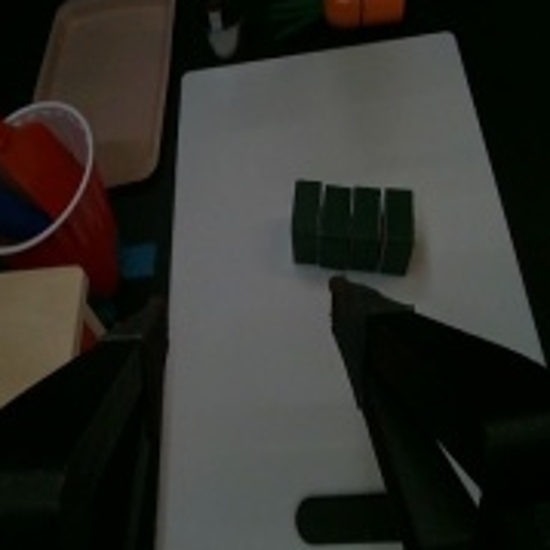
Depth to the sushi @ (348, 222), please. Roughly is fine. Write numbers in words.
Thirty-six centimetres.
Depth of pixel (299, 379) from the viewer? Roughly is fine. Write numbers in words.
Thirty-six centimetres.
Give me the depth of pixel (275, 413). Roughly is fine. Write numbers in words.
Thirty-six centimetres.
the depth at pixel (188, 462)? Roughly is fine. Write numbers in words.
Thirty-five centimetres.
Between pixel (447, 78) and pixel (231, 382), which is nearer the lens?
Pixel (231, 382).
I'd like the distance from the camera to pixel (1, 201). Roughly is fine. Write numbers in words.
Thirty-three centimetres.
